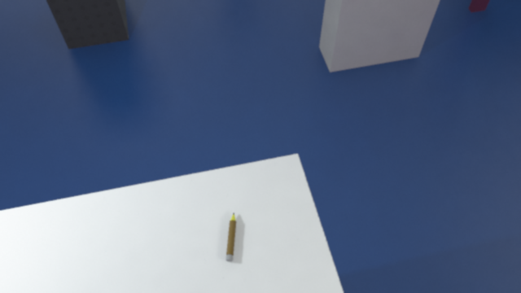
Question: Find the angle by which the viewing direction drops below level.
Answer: 55 degrees

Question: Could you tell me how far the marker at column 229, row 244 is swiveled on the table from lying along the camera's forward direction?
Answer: 3 degrees

